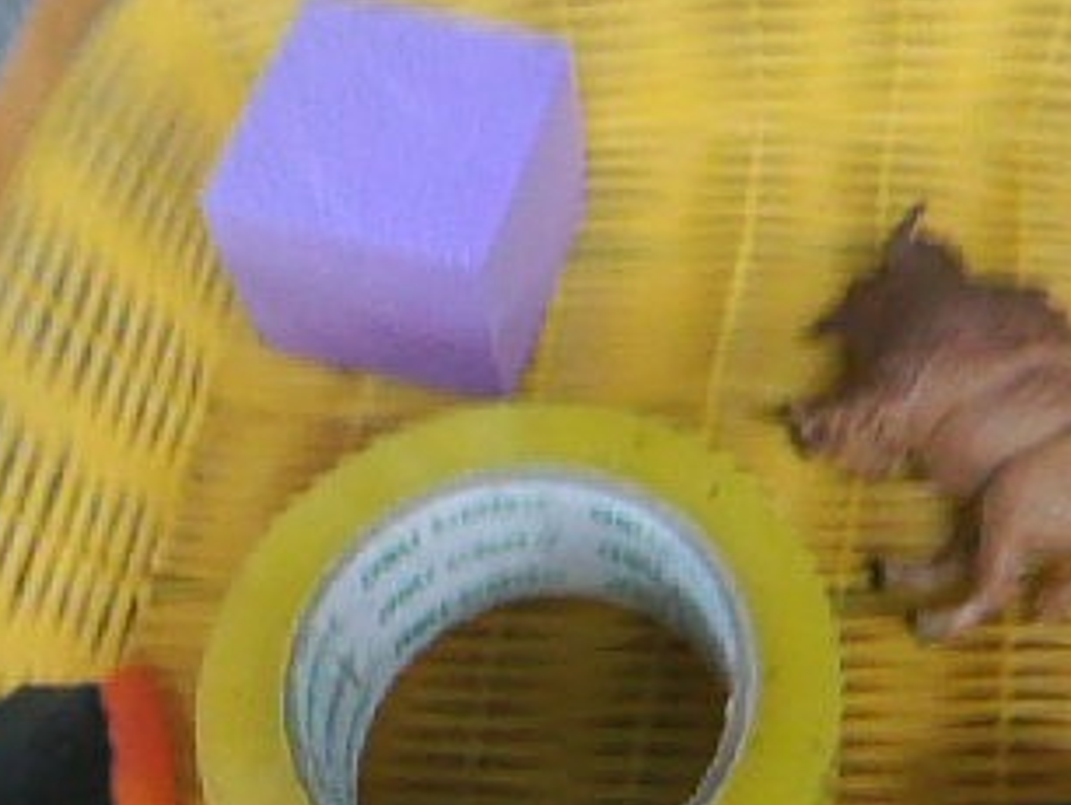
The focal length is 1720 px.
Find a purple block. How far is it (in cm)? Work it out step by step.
Pixel: (393, 204)
Endpoints: (359, 366), (435, 13)
Size in the image = √((435 − 359)² + (366 − 13)²) = 361 px
True size ≈ 7.7 cm
Depth = focal length × true size / size in the image = 1720 × 7.7 / 361 = 36.7 cm
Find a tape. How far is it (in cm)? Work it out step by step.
Pixel: (488, 509)
Endpoints: (196, 706), (830, 769)
Size in the image = √((830 − 196)² + (769 − 706)²) = 637 px
True size ≈ 10.9 cm
Depth = focal length × true size / size in the image = 1720 × 10.9 / 637 = 29.4 cm
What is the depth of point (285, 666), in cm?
30.2
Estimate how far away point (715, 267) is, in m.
0.397
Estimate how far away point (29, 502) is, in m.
0.343
